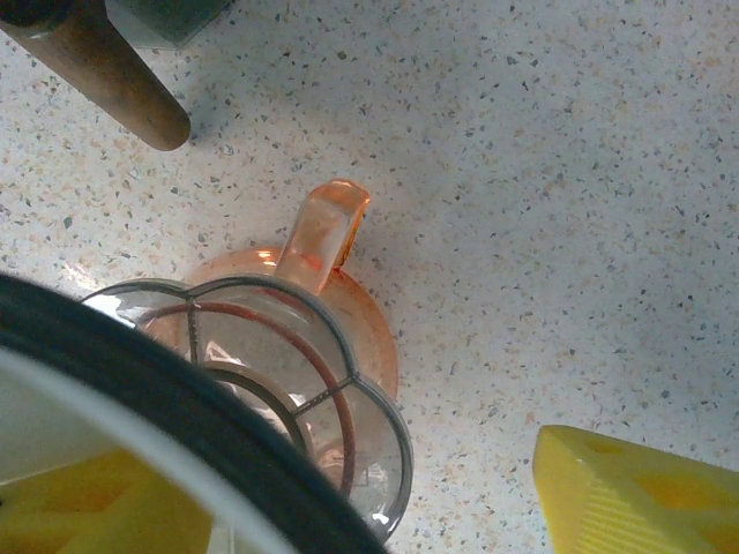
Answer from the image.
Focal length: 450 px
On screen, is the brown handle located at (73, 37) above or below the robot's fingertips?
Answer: above
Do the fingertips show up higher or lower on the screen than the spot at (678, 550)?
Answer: higher
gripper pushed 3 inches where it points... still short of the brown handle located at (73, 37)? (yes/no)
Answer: no
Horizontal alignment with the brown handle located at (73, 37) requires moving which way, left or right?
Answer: left
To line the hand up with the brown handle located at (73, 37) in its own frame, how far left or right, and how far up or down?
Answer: 2.8 inches to the left, 3.0 inches up
